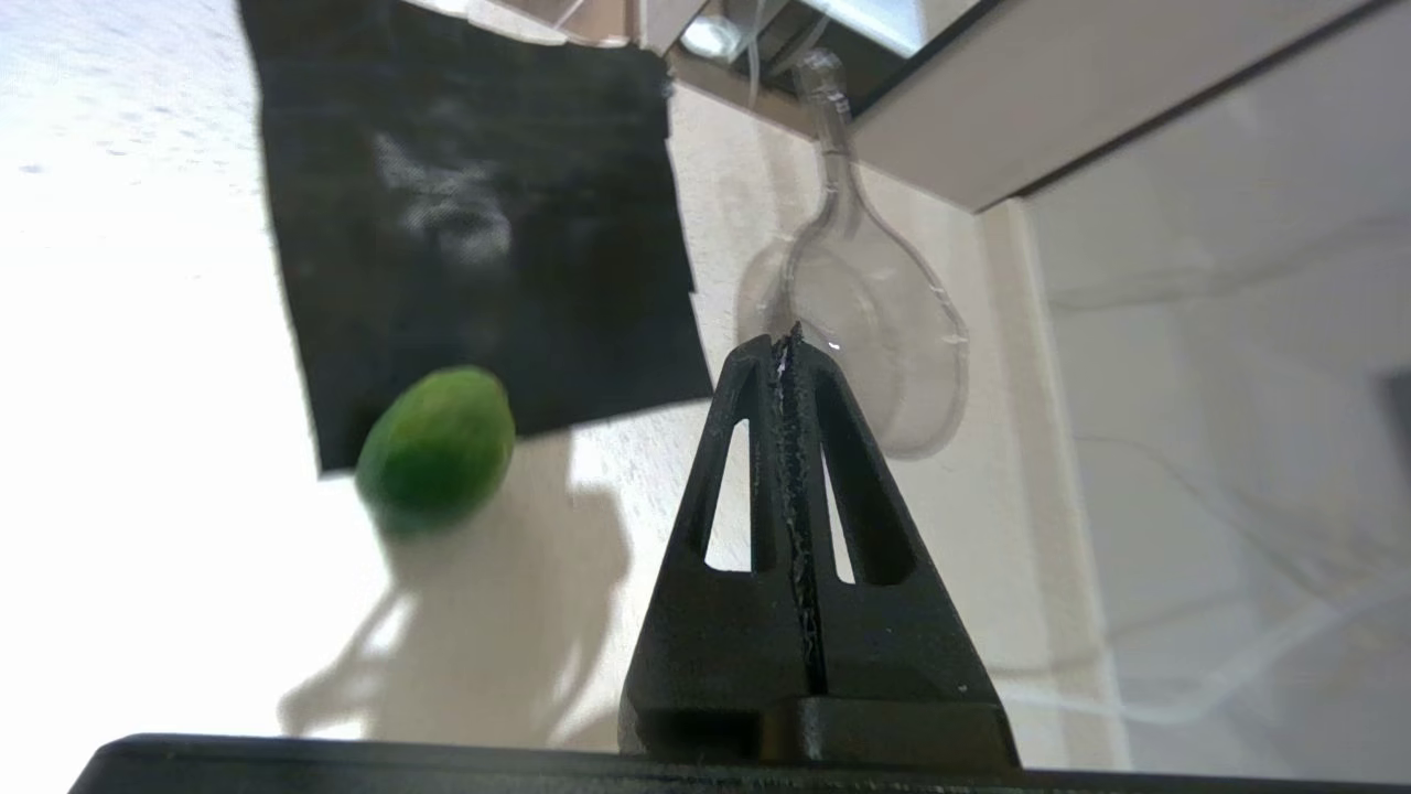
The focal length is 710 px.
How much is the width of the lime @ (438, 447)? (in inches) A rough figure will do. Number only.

3

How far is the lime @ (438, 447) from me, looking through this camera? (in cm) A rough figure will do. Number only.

32

